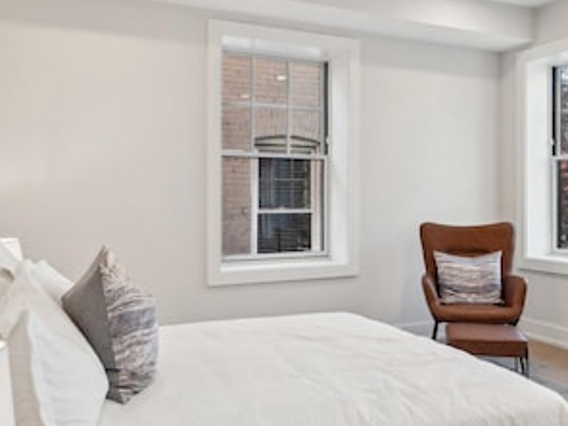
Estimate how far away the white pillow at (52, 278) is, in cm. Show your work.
Opposite edges: (27, 260), (66, 293)
Real size ≈ 18.0 cm
Size in pixels = sqrt((66 - 27)^2 + (293 - 260)^2) = 51 px
Focal length ≈ 570 px
Depth = focal length * real size / size in pixels = 570 * 18.0 / 51 = 201.2 cm
